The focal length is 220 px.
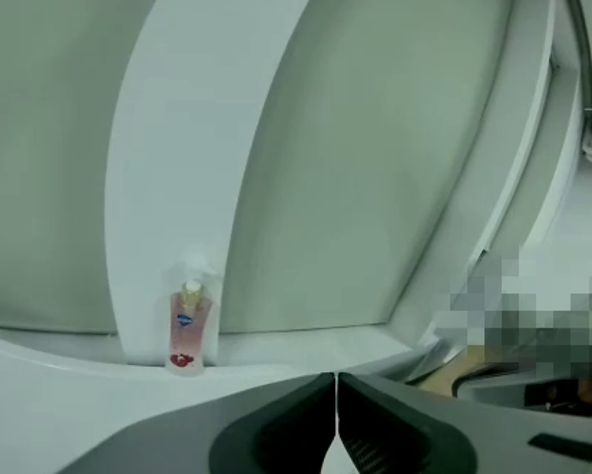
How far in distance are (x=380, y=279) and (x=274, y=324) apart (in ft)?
1.524

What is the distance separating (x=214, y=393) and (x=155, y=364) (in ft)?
0.487

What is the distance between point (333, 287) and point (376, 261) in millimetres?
197

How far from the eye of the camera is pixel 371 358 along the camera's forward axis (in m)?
0.706

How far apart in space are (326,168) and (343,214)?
15.3cm

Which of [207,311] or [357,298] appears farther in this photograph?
[357,298]

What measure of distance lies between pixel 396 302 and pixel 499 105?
103.2 centimetres

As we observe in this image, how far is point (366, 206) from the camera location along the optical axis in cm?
66.6

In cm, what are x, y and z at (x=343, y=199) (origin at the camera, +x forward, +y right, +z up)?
(63.0, 13.7, 11.2)

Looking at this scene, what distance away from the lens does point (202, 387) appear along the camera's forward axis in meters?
0.409

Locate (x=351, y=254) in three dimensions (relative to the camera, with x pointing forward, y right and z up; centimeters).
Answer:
(72.5, 19.1, -5.8)

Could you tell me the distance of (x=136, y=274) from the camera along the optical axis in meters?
0.341

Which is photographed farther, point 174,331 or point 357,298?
point 357,298

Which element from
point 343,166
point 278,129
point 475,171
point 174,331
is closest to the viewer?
point 174,331

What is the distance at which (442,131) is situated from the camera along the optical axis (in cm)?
64.3

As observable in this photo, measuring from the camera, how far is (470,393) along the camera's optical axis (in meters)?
0.112

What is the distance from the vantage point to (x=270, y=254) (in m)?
0.620

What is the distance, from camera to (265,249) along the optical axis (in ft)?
2.003

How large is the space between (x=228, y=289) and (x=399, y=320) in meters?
0.807

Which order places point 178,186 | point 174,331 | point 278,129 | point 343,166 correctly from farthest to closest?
point 343,166
point 278,129
point 174,331
point 178,186

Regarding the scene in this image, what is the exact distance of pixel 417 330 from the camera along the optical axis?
84.0 centimetres

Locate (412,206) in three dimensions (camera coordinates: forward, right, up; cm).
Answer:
(73.4, 42.6, 12.2)

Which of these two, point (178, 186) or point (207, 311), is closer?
point (178, 186)
